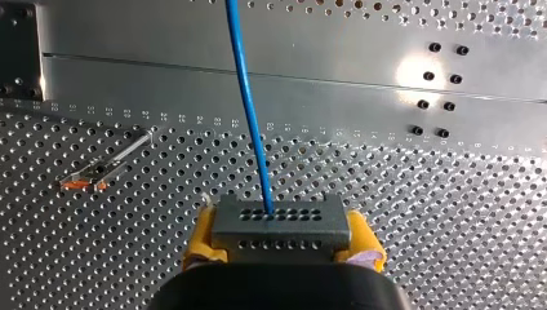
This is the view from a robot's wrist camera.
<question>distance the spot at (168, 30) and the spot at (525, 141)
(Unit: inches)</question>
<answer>Somewhere around 16 inches.</answer>
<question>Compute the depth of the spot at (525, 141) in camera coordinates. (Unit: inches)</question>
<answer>Roughly 18 inches from the viewpoint.</answer>
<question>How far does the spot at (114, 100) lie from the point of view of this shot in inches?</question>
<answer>Around 17 inches.</answer>
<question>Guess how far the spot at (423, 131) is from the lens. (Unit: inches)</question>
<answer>The spot at (423, 131) sits about 17 inches away.</answer>
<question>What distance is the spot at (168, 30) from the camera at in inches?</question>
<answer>Maybe 16 inches.</answer>
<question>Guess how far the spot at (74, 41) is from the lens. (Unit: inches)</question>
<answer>It's about 16 inches away.</answer>
